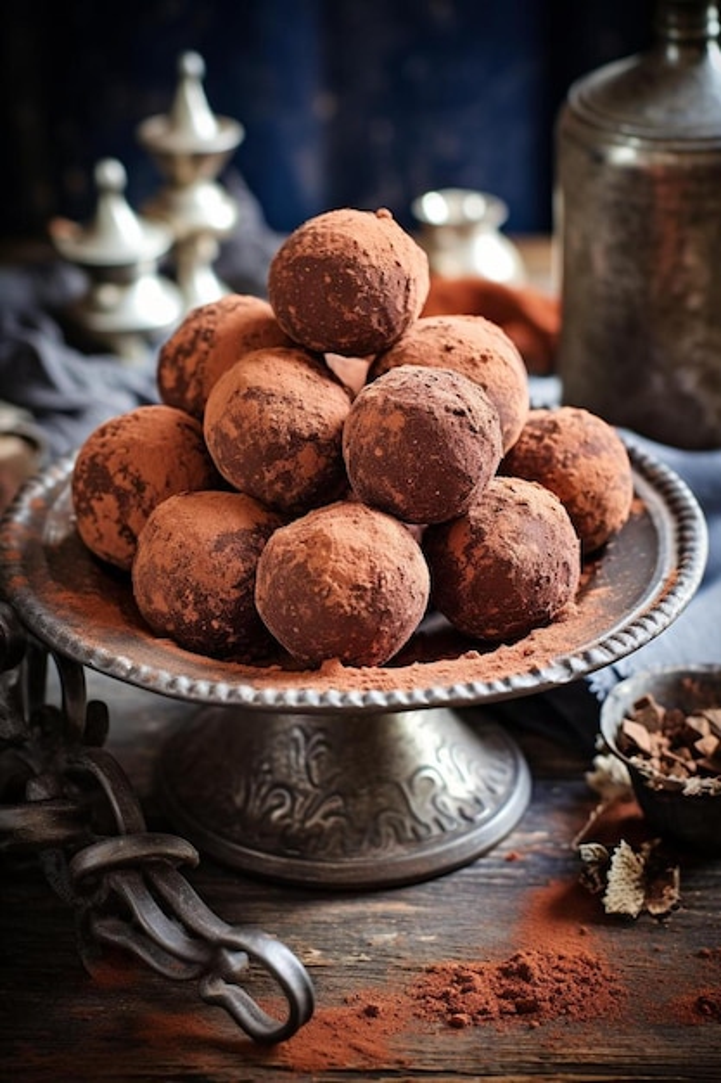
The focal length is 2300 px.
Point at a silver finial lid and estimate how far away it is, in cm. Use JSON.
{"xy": [111, 227], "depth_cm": 69.3}
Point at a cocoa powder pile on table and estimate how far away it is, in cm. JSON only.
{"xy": [517, 988], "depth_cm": 43.7}
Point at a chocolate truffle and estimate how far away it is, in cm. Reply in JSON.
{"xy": [343, 585], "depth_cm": 42.3}
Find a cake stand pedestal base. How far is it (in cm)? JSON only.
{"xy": [343, 793], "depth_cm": 47.2}
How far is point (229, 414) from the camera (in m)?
0.442
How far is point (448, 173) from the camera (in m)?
0.844
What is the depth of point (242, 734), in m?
0.485
